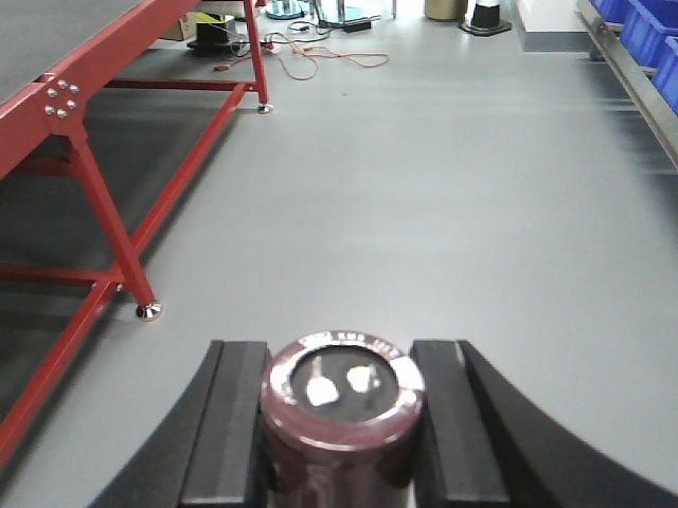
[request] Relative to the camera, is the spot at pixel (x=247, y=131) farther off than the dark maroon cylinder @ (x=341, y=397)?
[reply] yes
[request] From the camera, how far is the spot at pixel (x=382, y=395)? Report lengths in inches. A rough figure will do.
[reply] 4 in
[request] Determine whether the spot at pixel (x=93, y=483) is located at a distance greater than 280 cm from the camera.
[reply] no
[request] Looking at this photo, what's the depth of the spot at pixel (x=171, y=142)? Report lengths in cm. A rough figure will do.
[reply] 233 cm
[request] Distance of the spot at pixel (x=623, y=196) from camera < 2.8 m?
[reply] yes
